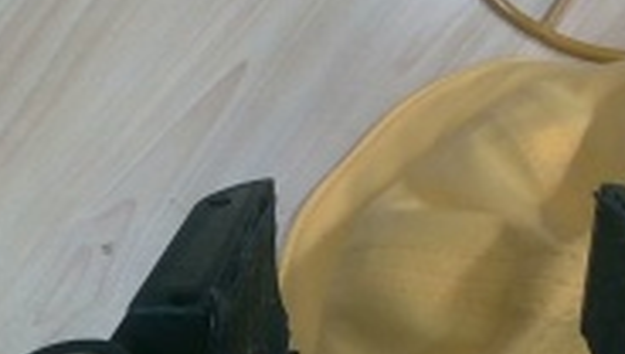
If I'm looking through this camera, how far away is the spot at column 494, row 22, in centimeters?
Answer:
Around 29.6 cm
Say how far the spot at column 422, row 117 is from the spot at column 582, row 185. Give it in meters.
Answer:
Around 0.097 m
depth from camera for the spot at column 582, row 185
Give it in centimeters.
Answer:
Around 19.2 cm
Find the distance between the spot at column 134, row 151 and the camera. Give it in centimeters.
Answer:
Around 31.0 cm
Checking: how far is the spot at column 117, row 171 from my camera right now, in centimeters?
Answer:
Around 30.9 cm
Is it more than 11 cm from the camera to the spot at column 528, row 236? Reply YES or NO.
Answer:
YES
